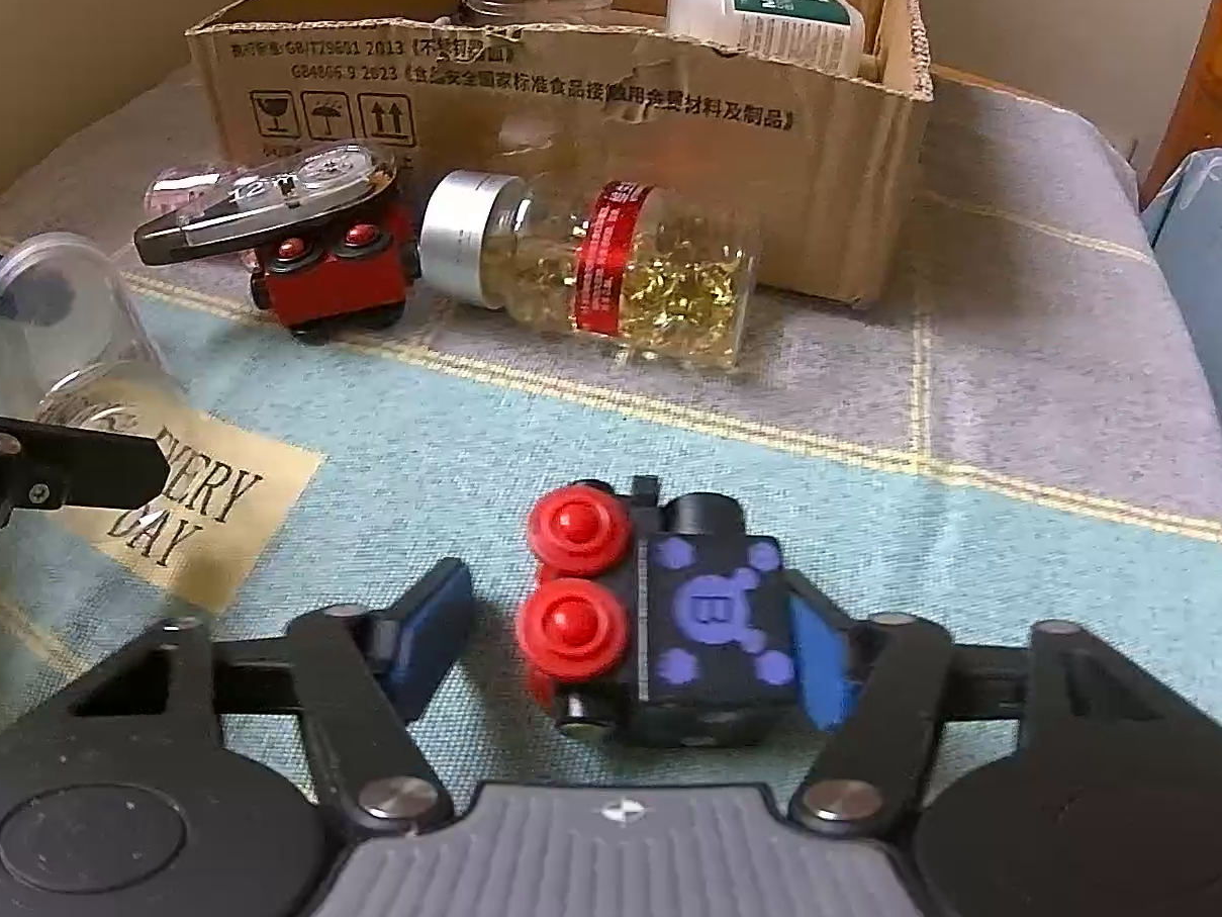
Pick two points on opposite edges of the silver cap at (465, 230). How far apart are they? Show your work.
Physical span ≈ 3.7 cm
Opposite edges: (451, 297), (479, 172)
Span in the image = √((479 - 451)² + (297 - 172)²) = 128 px
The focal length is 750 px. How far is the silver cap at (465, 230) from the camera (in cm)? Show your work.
Distance = focal length · physical span / span in the image = 750 · 3.7 / 128 = 21.7 cm
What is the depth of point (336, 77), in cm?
21.5
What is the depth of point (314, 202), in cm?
20.4
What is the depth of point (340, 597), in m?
0.16
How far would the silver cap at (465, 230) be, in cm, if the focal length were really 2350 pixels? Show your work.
Distance = focal length · physical span / span in the image = 2350 · 3.7 / 128 = 67.9 cm
